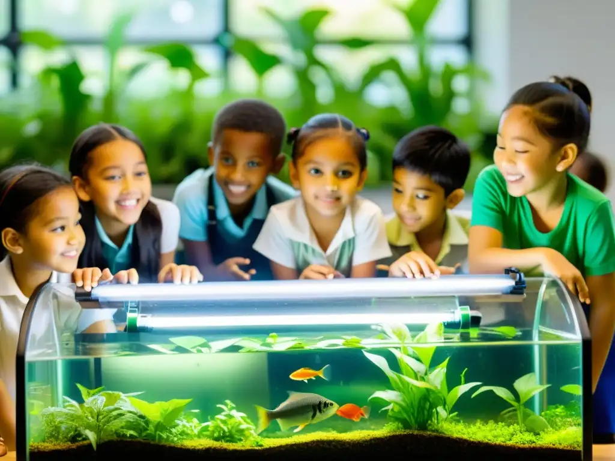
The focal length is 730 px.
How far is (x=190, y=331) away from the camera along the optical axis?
205 cm

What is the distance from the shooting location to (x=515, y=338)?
6.80 ft

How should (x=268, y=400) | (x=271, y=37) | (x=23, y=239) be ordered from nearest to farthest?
(x=268, y=400), (x=23, y=239), (x=271, y=37)

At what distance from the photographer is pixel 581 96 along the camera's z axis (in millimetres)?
2623

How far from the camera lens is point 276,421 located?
6.46ft

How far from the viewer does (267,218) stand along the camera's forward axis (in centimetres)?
259

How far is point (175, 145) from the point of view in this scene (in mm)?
2676

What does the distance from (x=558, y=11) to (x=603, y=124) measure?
1.50 feet

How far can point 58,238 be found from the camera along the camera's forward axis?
241 centimetres

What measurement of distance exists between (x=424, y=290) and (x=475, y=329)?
0.64 feet

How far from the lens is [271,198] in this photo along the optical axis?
8.57ft

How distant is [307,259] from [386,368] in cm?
67

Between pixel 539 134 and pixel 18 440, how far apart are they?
1869 millimetres

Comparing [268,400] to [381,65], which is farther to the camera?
[381,65]

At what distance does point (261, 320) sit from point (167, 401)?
34 centimetres

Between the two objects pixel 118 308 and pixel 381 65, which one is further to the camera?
pixel 381 65

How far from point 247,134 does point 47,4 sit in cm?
105

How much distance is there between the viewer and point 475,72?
275 cm

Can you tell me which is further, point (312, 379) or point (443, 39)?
point (443, 39)

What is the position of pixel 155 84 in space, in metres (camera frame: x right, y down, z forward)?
(-0.57, -0.54, 2.72)

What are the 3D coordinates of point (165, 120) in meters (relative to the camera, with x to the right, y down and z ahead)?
(-0.52, -0.40, 2.67)

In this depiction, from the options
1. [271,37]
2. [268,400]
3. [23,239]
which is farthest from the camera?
[271,37]

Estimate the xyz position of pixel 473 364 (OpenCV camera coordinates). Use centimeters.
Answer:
(46, 37, 203)
